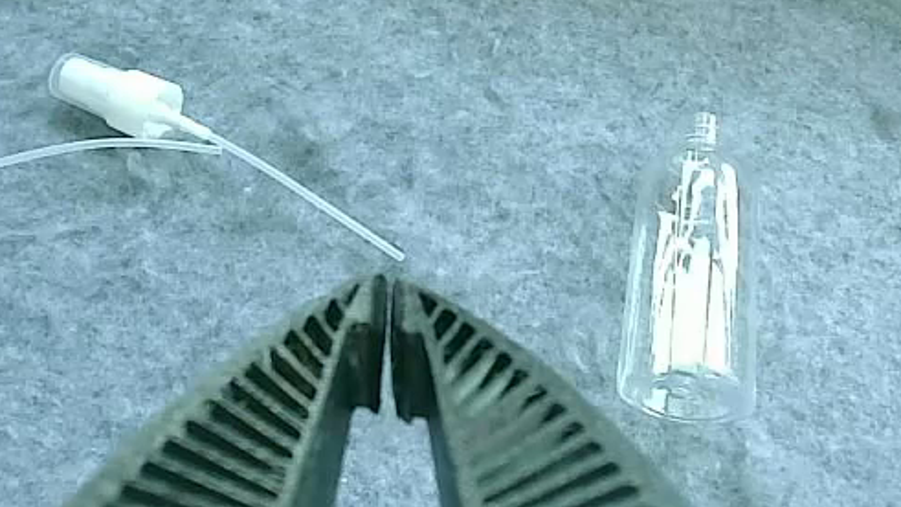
Any idea how far the thin tube located at column 88, row 142 is from the bottle located at column 689, row 333?
A. 5 cm
B. 21 cm
C. 10 cm
B.
